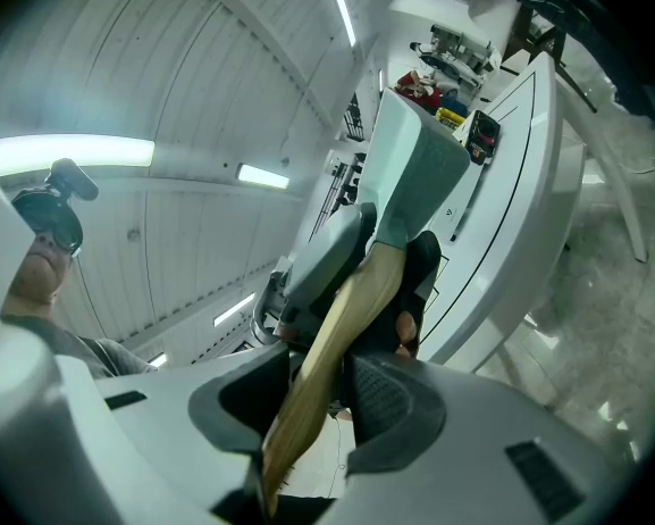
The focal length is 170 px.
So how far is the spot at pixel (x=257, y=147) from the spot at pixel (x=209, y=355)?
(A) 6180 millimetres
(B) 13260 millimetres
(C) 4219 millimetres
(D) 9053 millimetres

(C) 4219 millimetres

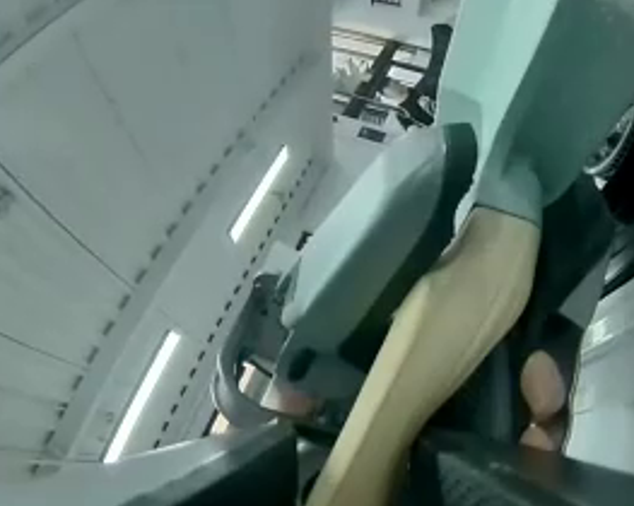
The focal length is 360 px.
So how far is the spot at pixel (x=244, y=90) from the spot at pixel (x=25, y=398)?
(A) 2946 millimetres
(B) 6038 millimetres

(A) 2946 millimetres

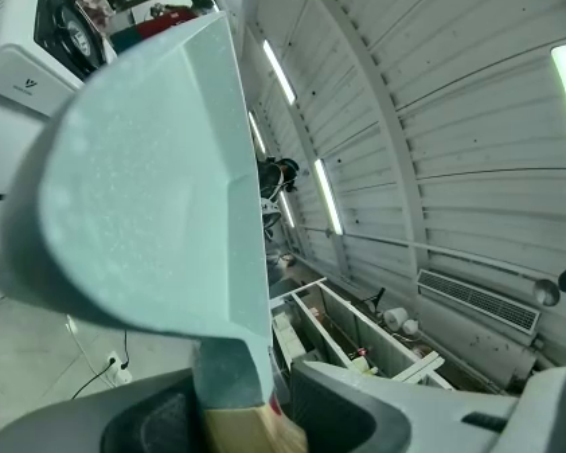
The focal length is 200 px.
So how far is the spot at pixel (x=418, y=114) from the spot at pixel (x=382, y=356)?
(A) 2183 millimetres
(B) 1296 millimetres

(A) 2183 millimetres

